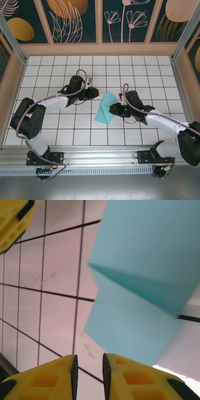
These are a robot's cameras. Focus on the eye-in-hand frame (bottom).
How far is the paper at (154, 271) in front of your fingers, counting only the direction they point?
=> 9 cm in the pointing direction.
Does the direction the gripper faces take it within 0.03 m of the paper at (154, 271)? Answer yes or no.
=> no
